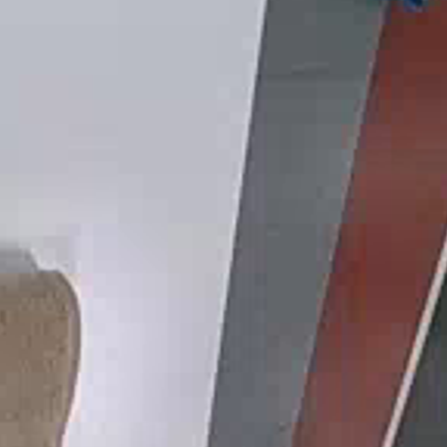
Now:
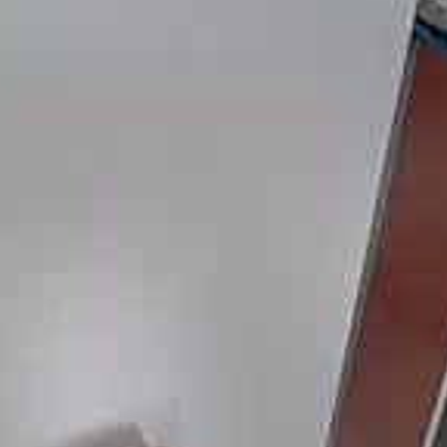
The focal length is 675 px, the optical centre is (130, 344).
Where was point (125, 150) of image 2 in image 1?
out of view
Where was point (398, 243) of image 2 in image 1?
[366, 208]
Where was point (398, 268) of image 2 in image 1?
[366, 234]
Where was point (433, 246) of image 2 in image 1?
[402, 213]
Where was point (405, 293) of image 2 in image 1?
[373, 259]
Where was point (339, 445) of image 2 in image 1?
[306, 411]
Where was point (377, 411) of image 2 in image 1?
[345, 378]
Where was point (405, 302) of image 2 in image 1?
[373, 269]
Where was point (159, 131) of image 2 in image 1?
out of view
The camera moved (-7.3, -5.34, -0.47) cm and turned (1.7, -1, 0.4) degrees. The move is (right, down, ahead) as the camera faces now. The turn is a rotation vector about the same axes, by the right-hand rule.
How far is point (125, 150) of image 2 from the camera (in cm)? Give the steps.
In image 1: out of view, so can't triangulate
Estimated depth ≈ 27.6 cm
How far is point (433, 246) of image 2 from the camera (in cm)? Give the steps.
In image 1: (402, 213)
Lens distortion: small
Corrected for the turn = (402, 213) rotated by (-1.7, 1, -0.4) degrees = (413, 231)
Shift in x = 413 − 433 = -20 px
Pixels from centre = 413 − 130 = 283 px
Depth = (focal length × move right − pixels from centre × move ahead) / shift = (675 × (-7.3) − 283 × (-0.47)) / (-20) = (-4927.5 − (-133.01)) / (-20) = -4794.49 / (-20) = 239.7 cm
